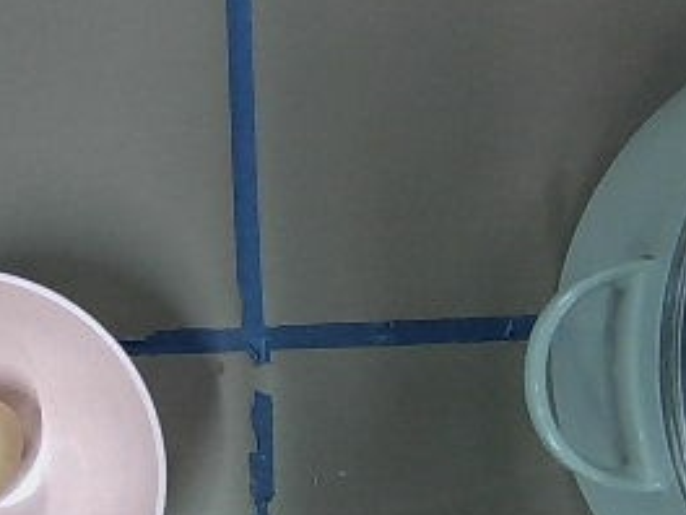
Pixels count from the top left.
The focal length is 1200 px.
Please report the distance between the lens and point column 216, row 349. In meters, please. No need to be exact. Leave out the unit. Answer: 0.49
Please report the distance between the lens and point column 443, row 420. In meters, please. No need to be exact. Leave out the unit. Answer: 0.49
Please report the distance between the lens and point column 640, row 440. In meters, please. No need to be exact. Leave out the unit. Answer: 0.38
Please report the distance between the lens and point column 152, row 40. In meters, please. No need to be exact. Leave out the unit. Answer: 0.49
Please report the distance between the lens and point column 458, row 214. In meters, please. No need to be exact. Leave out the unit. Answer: 0.50
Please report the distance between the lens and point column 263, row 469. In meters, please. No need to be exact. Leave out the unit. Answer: 0.49
